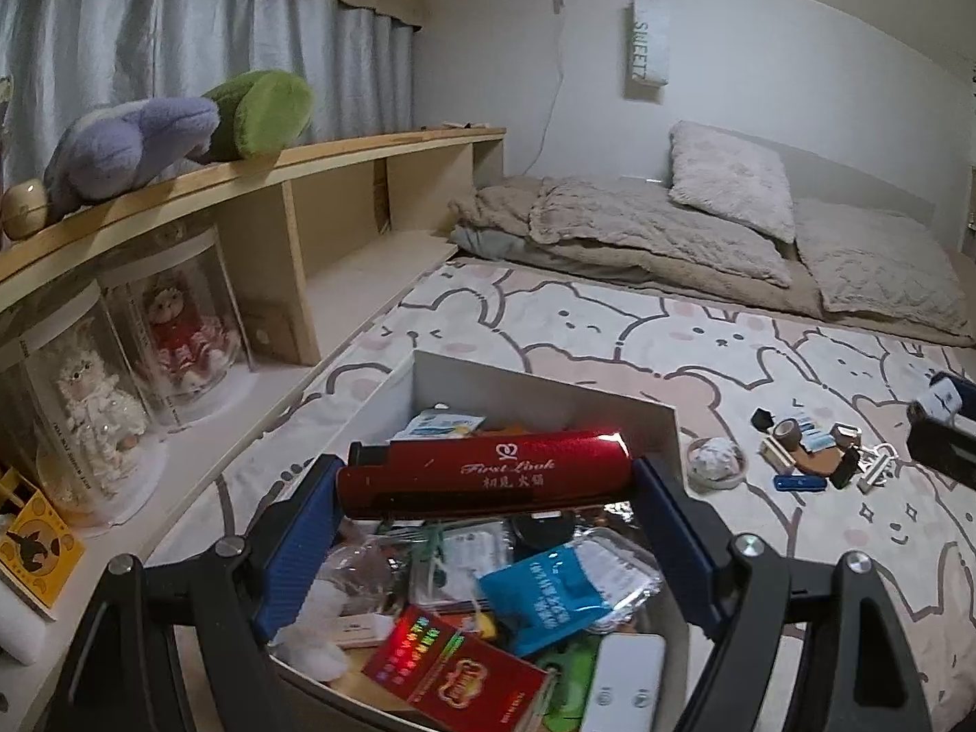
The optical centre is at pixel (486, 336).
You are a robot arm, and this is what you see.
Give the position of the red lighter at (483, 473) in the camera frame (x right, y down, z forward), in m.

(0.000, 0.032, 0.105)

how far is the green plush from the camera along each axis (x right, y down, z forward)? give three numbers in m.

(-0.220, -0.241, 0.332)

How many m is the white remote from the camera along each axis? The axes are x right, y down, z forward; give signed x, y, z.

(0.079, 0.195, 0.171)

